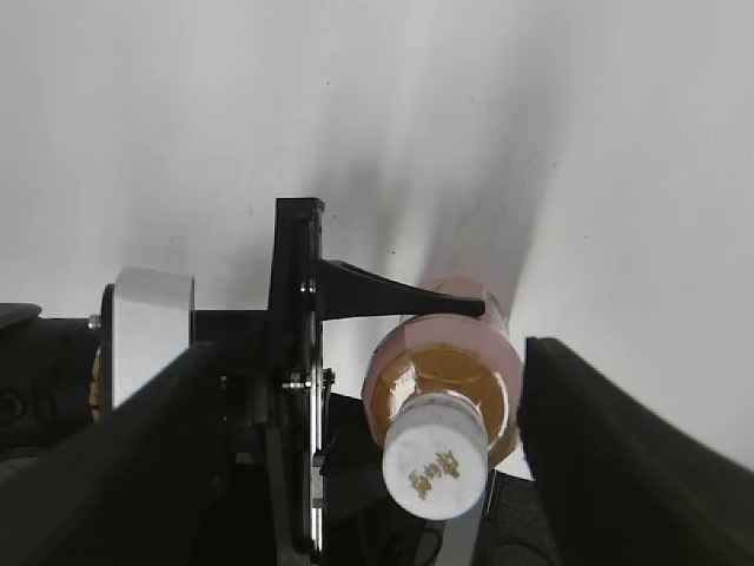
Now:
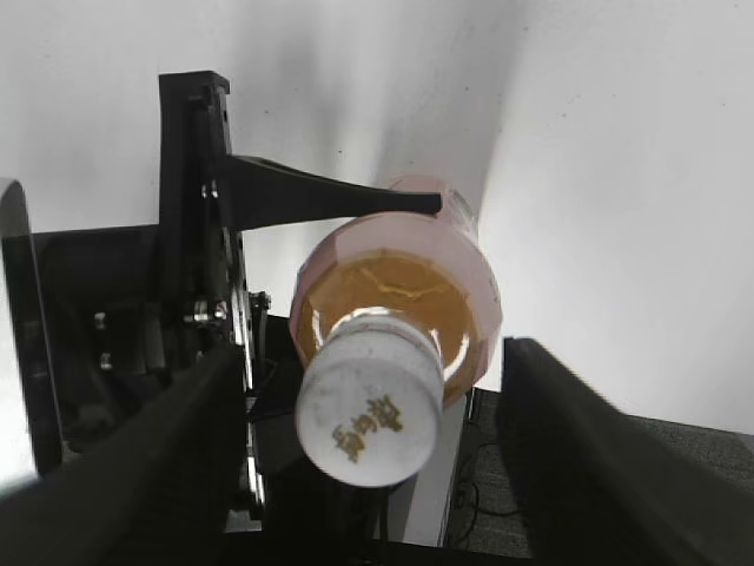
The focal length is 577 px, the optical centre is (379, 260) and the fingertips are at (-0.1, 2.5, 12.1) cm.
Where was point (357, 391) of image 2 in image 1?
[429, 445]
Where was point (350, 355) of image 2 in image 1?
[424, 419]
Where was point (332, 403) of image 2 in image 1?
[411, 453]
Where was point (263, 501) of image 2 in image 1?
[320, 549]
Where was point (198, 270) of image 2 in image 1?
[291, 348]
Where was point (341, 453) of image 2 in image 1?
[414, 491]
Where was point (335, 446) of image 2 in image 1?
[410, 485]
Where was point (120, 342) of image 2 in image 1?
[234, 401]
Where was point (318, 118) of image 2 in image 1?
[378, 224]
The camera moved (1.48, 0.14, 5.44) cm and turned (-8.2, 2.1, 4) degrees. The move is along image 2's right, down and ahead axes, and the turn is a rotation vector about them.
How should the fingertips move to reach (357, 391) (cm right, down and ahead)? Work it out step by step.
Same point in image 1: (429, 445)
Lens distortion: small
With the camera's turn undone = (429, 445) rotated by (8.2, -2.1, -4) degrees = (416, 354)
Shift in x = 416 − 357 = 59 px
Pixels from centre = 416 − 379 = 37 px
Depth = (focal length × move right − pixels from centre × move ahead) / shift = (577 × 1.48 − 37 × 5.44) / 59 = (853.96 − 201.28) / 59 = 652.68 / 59 = 11.1 cm
Right of the camera = (x − centre x) × depth / focal length = (357 − 379) × 11.1 / 577 = -0.4 cm
Down from the camera = (y − centre y) × depth / focal length = (391 − 260) × 11.1 / 577 = 2.5 cm
Offset = (right, down, depth) − fingertips = (-0.4, 2.5, 11.1) − (-0.1, 2.5, 12.1) = (-0.3, 0.0, -1.0) cm
Is that point where the fingertips would close? yes
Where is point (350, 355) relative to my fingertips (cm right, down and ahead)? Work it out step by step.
Same point in image 1: (424, 419)
Lens distortion: small
With the camera's turn undone = (424, 419) rotated by (8.2, -2.1, -4) degrees = (410, 330)
Shift in x = 410 − 350 = 60 px
Pixels from centre = 410 − 379 = 31 px
Depth = (focal length × move right − pixels from centre × move ahead) / shift = (577 × 1.48 − 31 × 5.44) / 60 = (853.96 − 168.64) / 60 = 685.32 / 60 = 11.4 cm
Right of the camera = (x − centre x) × depth / focal length = (350 − 379) × 11.4 / 577 = -0.6 cm
Down from the camera = (y − centre y) × depth / focal length = (355 − 260) × 11.4 / 577 = 1.9 cm
Offset = (right, down, depth) − fingertips = (-0.6, 1.9, 11.4) − (-0.1, 2.5, 12.1) = (-0.5, -0.6, -0.7) cm
Is that point where the fingertips would close? yes
